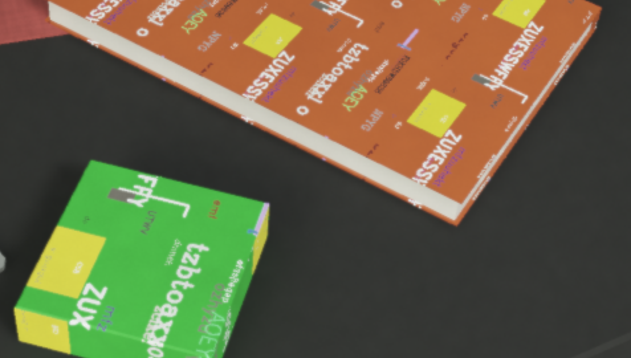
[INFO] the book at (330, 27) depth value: 625 mm
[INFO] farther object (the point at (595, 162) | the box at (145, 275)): the point at (595, 162)
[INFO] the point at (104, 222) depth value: 535 mm
